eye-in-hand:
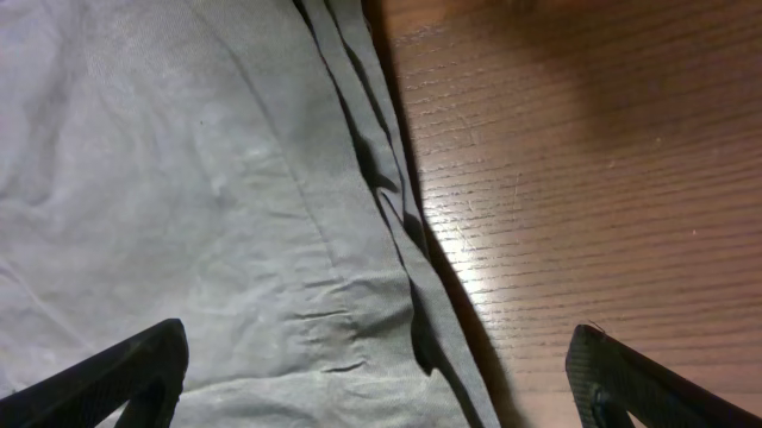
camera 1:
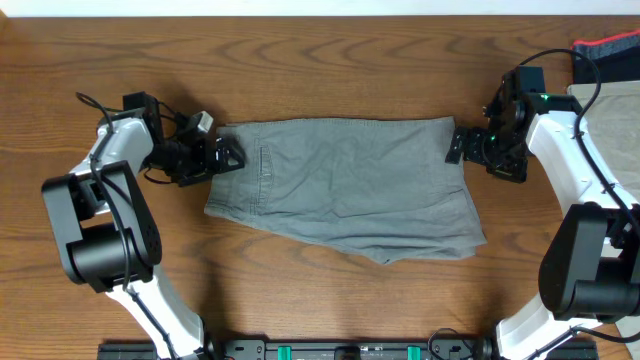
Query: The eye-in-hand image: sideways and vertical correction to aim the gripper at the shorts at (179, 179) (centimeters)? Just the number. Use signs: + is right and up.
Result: (-9.0, 1.3)
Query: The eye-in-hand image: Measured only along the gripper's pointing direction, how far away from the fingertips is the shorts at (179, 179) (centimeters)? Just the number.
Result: 9.1
